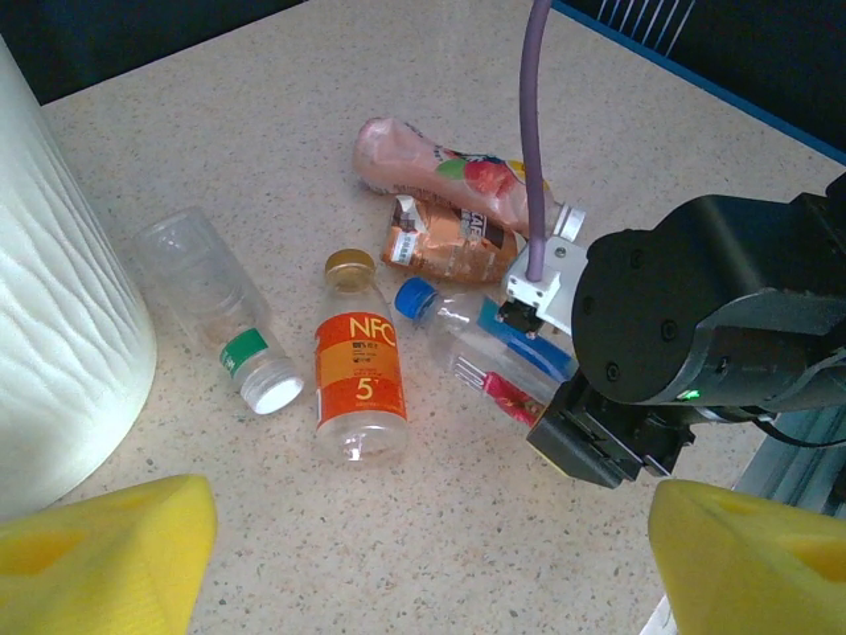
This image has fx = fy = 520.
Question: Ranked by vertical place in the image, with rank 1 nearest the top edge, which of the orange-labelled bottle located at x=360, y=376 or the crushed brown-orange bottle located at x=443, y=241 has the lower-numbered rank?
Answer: the crushed brown-orange bottle

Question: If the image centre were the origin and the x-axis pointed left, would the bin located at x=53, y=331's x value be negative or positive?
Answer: positive

